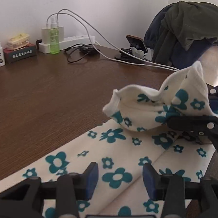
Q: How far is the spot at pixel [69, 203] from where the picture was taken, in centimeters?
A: Close to 6.7 centimeters.
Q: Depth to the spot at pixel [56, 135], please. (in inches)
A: 9.2 inches or so.
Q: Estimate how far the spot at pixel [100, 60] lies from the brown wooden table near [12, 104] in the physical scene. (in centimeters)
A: Approximately 29.5 centimeters.
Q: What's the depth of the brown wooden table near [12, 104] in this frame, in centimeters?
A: 29.9 centimeters.
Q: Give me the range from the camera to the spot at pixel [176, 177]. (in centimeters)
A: It's 9.0 centimeters away.
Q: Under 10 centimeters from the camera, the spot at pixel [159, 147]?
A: no
